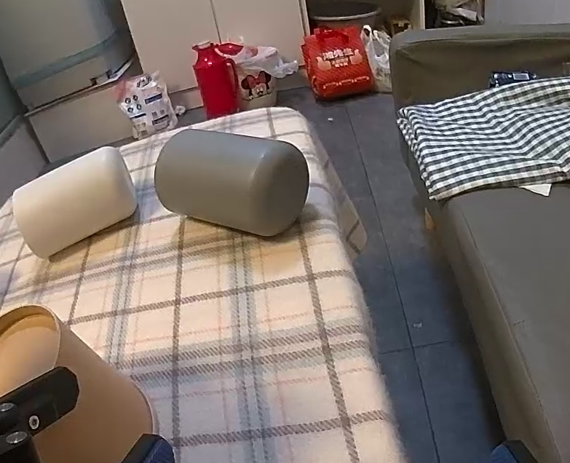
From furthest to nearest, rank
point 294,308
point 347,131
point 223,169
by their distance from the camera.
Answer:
point 347,131, point 223,169, point 294,308

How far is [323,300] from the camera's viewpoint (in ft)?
0.922

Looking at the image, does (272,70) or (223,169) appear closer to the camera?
(223,169)

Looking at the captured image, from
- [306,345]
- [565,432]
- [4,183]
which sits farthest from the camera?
[4,183]

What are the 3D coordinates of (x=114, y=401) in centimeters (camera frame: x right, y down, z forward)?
(-8.7, 8.0, 20.2)

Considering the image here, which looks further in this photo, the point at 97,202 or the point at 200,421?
the point at 97,202

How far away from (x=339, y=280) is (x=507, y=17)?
182.4 cm

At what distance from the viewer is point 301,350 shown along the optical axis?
10.03 inches

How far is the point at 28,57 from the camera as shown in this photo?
1.611 m

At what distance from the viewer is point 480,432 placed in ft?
2.148

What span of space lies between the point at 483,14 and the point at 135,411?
86.28 inches

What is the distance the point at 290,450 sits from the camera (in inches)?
8.21

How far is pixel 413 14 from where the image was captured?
5.920 ft

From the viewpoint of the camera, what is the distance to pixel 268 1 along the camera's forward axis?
5.402ft

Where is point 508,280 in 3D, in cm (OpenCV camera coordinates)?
(28.5, 5.5, 52.3)

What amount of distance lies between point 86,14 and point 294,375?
1811mm

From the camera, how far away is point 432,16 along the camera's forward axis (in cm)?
185.4

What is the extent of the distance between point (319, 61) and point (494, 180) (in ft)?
3.788

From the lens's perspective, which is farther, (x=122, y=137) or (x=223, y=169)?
(x=122, y=137)

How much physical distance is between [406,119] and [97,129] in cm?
150.7

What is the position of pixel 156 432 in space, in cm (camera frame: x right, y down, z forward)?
(-7.5, 10.9, 22.7)

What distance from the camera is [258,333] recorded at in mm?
271

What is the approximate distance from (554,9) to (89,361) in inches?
63.52
